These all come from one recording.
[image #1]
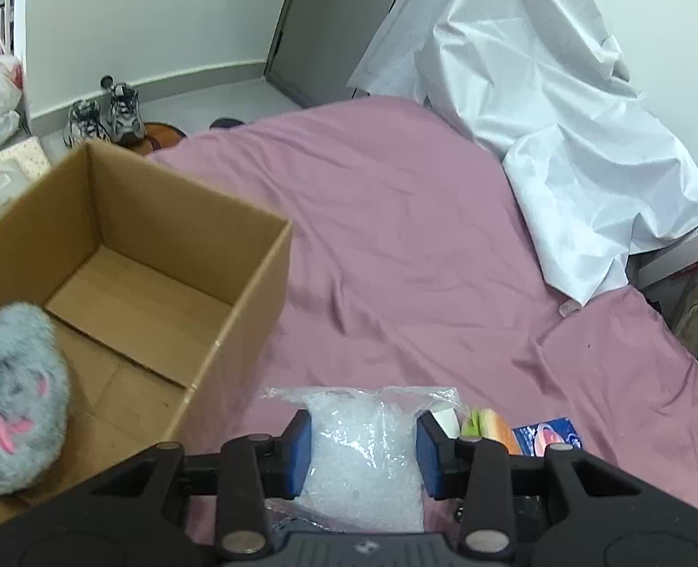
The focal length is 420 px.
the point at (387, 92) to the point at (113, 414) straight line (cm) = 71.4
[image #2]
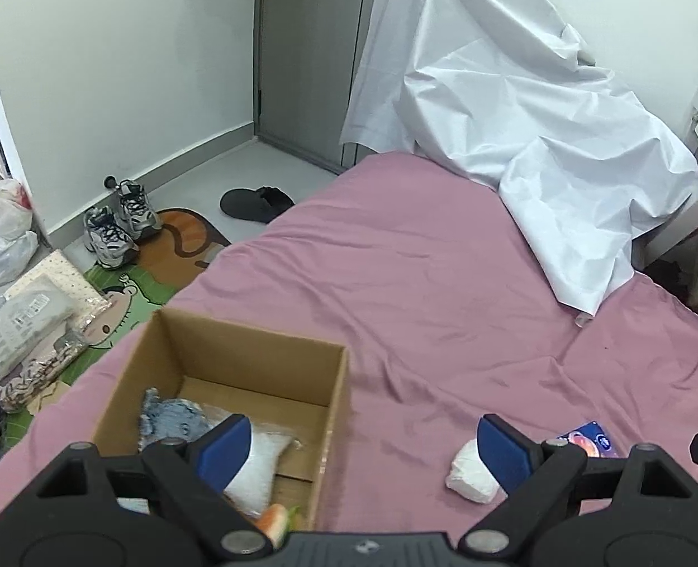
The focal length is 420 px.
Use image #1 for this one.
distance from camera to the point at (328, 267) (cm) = 31.6
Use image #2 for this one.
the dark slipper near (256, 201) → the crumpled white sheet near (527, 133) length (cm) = 80.5
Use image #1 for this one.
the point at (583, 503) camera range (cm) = 6.1
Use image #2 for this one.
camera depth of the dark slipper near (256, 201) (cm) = 120.2
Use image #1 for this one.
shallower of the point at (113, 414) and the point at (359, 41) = point at (113, 414)
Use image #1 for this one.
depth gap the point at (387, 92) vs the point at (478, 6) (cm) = 19.9
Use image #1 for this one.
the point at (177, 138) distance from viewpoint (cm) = 110.1
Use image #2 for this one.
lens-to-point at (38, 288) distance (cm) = 91.7
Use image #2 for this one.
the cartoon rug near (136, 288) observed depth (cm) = 100.9
